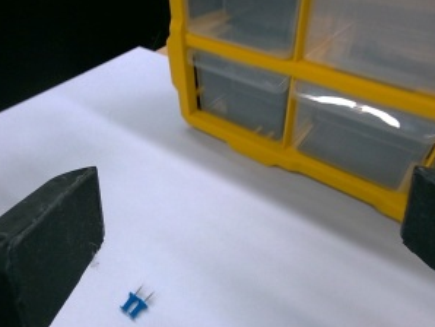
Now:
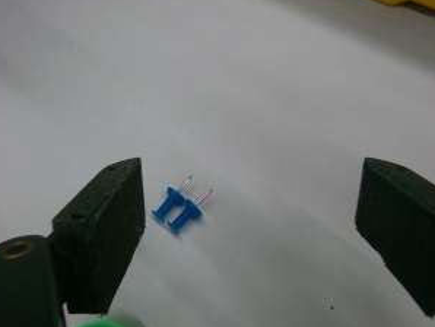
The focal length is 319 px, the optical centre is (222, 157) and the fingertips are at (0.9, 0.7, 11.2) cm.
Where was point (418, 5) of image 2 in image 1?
[281, 167]
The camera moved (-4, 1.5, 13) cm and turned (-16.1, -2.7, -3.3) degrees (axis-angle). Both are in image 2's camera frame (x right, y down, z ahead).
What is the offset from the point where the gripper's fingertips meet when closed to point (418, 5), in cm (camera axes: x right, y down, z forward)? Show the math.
Match in image 1: (281, 167)
Lens distortion: small
Without the rotation = (281, 167) rotated by (16.1, 2.7, 3.3) degrees = (301, 79)
Parallax in x = 301 - 418 = -117 px
Pixels from centre = 301 - 222 = 79 px
Depth = (focal length * move right - pixels from centre * move ahead) / parallax = (319 * (-4) - 79 * 13) / (-117) = (-1276 - 1027) / (-117) = -2303 / (-117) = 19.7 cm
Right of the camera = (x - centre x) * depth / focal length = (418 - 222) * 19.7 / 319 = 12.1 cm
Down from the camera = (y - centre y) * depth / focal length = (5 - 157) * 19.7 / 319 = -9.4 cm
From the fingertips = (right, down, depth) - fingertips = (12.1, -9.4, 19.7) - (0.9, 0.7, 11.2) = (11.2, -10.1, 8.5) cm
Between the fingers? no
